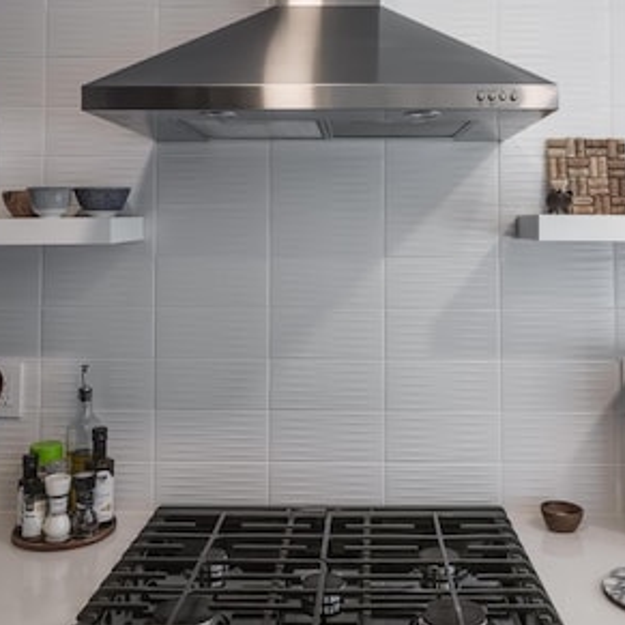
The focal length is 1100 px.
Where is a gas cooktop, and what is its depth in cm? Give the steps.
Pixel: (321, 587)
Endpoints: (89, 600), (544, 587)
Size in the image = √((544 − 89)² + (600 − 587)²) = 455 px
Physical size ≈ 78.9 cm
Depth = focal length × physical size ÷ size in the image = 1100 × 78.9 ÷ 455 = 190.7 cm
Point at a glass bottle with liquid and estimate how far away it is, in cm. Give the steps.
Pixel: (104, 477)
Endpoints: (99, 426), (108, 525)
Size in the image = √((108 − 99)² + (525 − 426)²) = 99 px
Physical size ≈ 20.1 cm
Depth = focal length × physical size ÷ size in the image = 1100 × 20.1 ÷ 99 = 223.3 cm
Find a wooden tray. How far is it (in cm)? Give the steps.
Pixel: (63, 542)
Endpoints: (11, 542), (114, 529)
Size in the image = √((114 − 11)² + (542 − 529)²) = 104 px
Physical size ≈ 20.3 cm
Depth = focal length × physical size ÷ size in the image = 1100 × 20.3 ÷ 104 = 214.7 cm
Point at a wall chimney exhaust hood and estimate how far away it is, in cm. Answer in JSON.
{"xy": [323, 18], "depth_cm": 207.1}
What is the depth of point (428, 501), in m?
2.308
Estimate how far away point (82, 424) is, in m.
2.298
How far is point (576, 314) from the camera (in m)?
2.300
